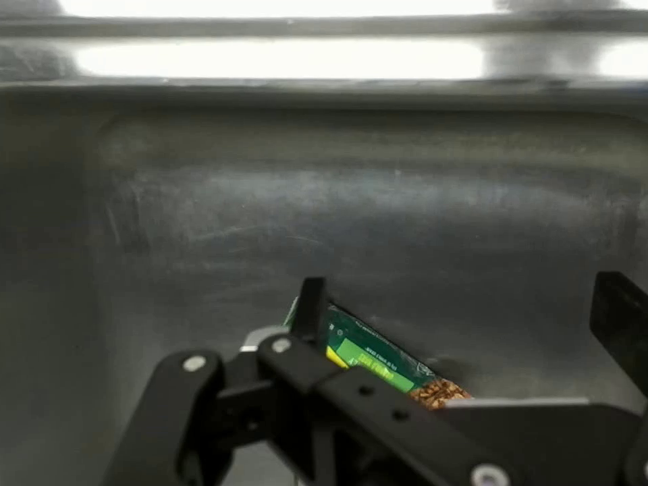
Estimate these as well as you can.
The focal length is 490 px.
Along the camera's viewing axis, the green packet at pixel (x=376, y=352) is 32 cm out.
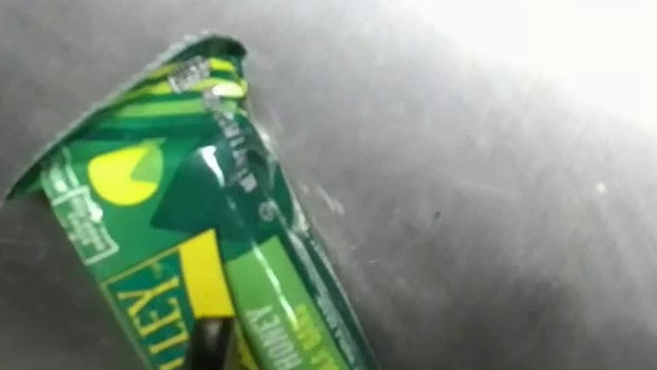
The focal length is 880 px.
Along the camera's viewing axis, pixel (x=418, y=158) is 19 cm out.
